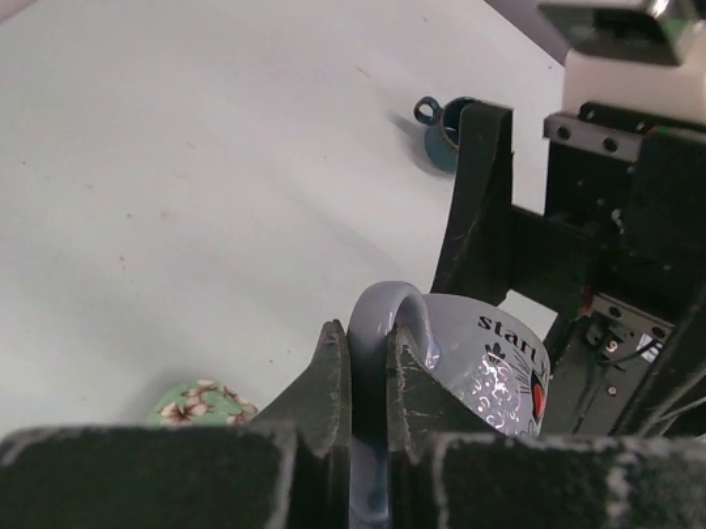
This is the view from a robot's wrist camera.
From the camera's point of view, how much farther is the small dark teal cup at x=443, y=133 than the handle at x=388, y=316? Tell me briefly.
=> Something like 46.0 cm.
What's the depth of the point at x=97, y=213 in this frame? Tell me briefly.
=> I'd say 53.4 cm.
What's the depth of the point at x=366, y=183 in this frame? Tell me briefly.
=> About 61.4 cm.
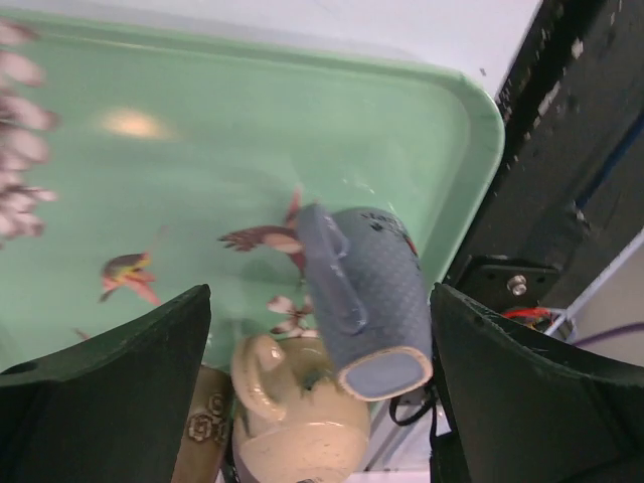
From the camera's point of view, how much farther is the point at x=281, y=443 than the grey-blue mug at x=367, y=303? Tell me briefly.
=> Something like 6.9 cm.
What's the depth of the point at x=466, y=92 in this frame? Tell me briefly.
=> I'd say 18.4 cm.
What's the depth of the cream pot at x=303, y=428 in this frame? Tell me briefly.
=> About 25.2 cm.
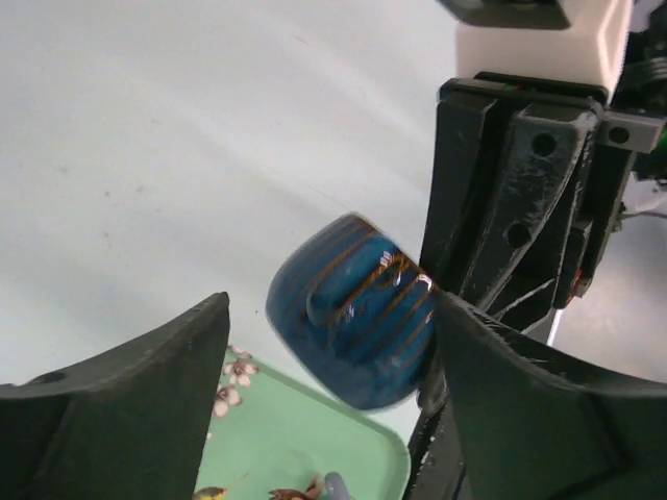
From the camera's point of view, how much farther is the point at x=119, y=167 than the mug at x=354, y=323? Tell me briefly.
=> Something like 30.9 cm.
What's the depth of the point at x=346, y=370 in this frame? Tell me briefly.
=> I'd say 15.4 cm.
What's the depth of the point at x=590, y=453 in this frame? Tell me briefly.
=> About 6.0 cm.
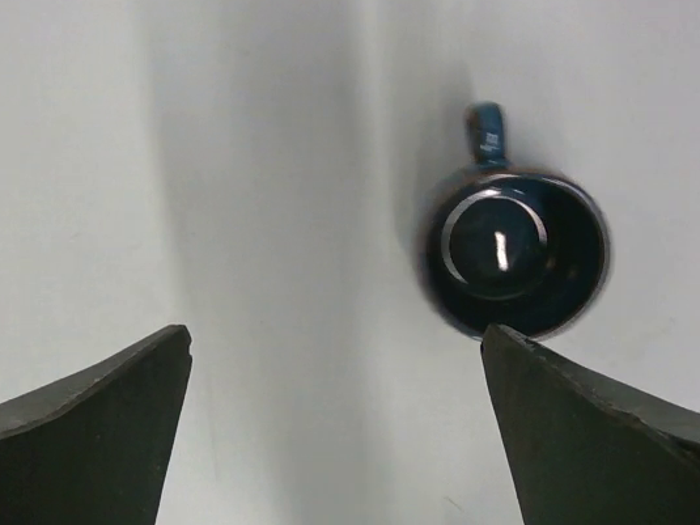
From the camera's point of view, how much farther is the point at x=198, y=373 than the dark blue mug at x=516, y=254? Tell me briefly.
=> Something like 4.6 cm.
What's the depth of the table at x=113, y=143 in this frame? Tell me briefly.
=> I'd say 29.3 cm.
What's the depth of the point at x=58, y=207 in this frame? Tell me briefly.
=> About 30.3 cm.
